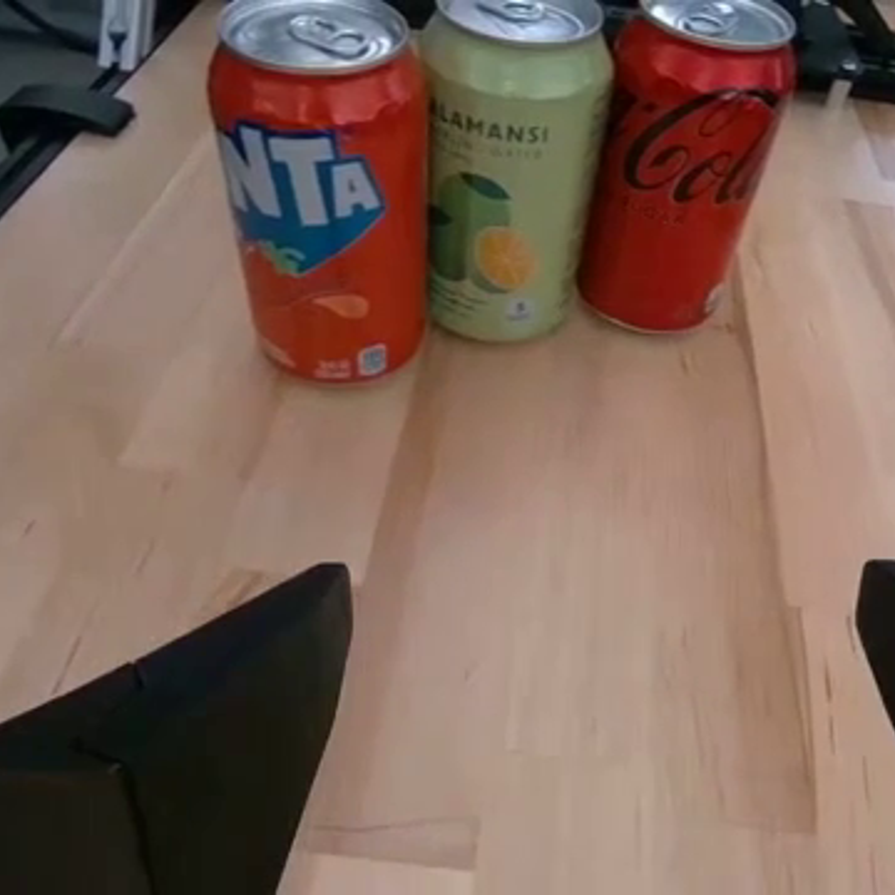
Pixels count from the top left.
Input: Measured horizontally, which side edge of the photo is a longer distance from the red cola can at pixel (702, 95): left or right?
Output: left
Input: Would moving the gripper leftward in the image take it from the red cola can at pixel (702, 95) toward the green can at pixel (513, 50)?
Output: yes
